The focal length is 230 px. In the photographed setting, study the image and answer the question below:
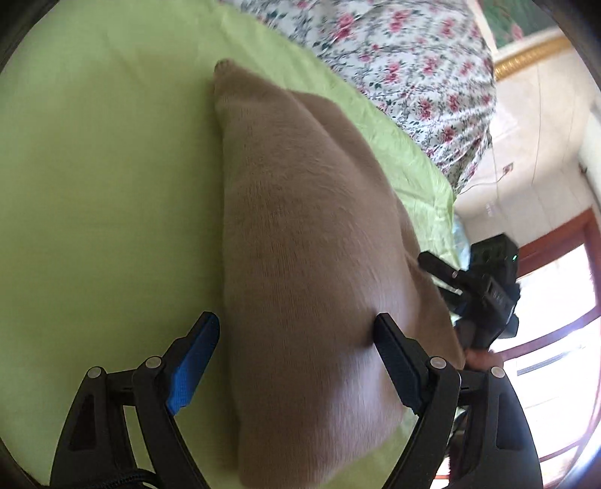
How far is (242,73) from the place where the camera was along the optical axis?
14.7 cm

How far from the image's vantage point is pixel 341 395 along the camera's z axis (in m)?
0.088

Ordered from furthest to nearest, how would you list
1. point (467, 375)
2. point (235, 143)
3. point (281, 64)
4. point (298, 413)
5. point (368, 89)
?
1. point (368, 89)
2. point (281, 64)
3. point (235, 143)
4. point (298, 413)
5. point (467, 375)

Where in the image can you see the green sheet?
(94,169)

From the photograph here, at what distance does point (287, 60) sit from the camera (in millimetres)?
235

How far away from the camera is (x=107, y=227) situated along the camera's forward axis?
92mm

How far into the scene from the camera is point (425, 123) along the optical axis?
1.421ft

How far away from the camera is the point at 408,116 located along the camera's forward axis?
0.407m

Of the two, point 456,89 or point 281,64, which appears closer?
point 281,64

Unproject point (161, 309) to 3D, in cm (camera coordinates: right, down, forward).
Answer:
(-7.5, 3.2, 10.8)

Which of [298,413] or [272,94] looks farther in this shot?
[272,94]

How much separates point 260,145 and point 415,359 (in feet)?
0.437

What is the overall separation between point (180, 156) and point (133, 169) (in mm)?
35

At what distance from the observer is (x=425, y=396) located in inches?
2.29

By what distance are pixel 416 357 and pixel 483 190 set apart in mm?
1748

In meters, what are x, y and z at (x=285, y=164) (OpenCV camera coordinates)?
(-0.007, -0.046, 0.118)

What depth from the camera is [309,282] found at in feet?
0.328

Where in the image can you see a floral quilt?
(413, 56)

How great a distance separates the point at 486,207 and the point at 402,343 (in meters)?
2.118

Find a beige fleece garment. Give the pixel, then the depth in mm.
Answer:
(300, 207), 110 mm
